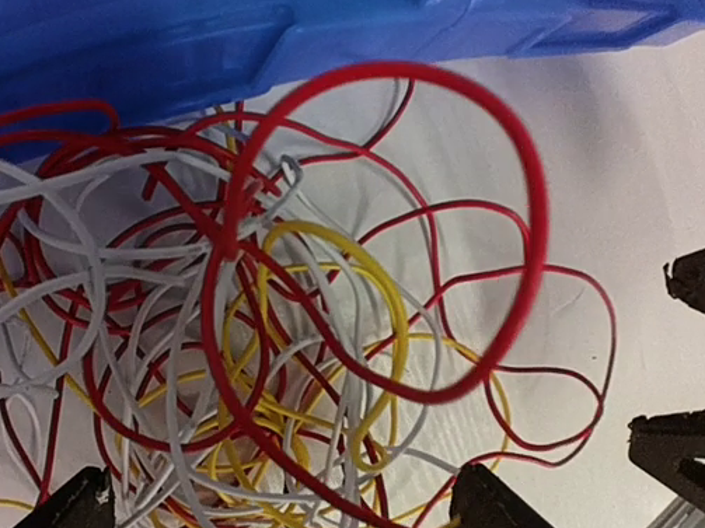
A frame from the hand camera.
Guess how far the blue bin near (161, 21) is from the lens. roughly 75 mm
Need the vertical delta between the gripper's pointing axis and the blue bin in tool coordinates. up 92 mm
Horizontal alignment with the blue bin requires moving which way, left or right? left
